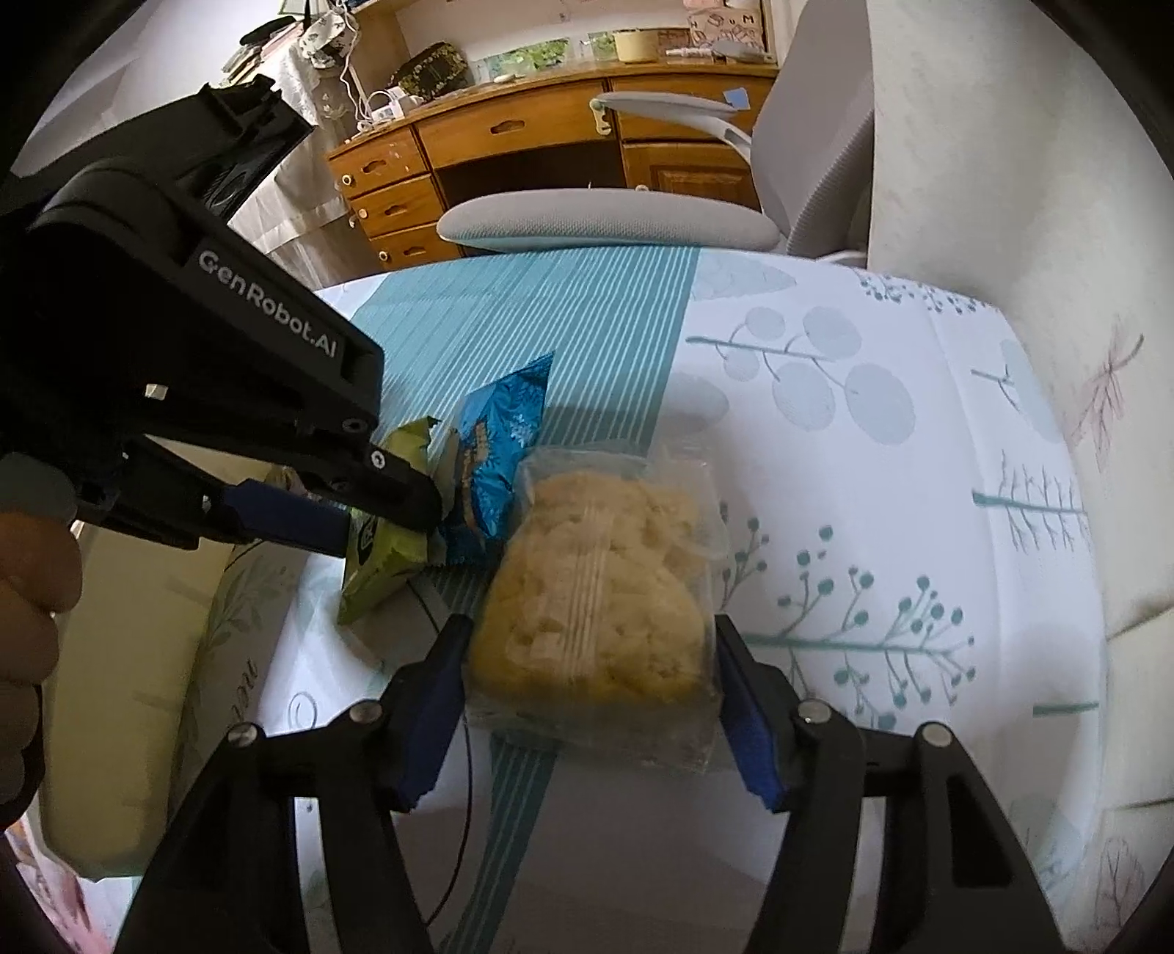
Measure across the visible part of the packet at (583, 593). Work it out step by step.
Physical span: about 5.8 cm
Edge pixels: (495, 577), (712, 618)
Apparent span = sqrt((712 - 495)^2 + (618 - 577)^2) = 221 px
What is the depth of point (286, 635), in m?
0.152
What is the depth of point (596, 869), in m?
0.098
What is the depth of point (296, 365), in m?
0.067
